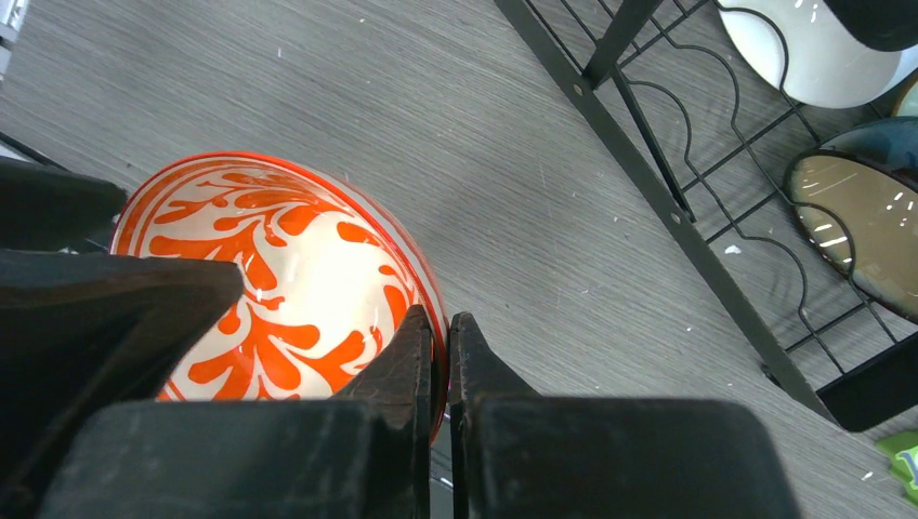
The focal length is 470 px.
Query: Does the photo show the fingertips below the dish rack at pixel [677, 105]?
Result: Yes.
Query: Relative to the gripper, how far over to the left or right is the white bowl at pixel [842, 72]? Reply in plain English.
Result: Looks like 0.215 metres right.
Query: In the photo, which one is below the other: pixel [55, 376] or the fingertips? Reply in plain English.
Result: In the photo, pixel [55, 376] is below the fingertips.
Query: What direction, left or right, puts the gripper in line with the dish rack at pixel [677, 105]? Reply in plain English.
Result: That's right.
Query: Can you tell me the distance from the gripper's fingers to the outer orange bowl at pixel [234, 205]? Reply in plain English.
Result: The gap is 0.082 metres.
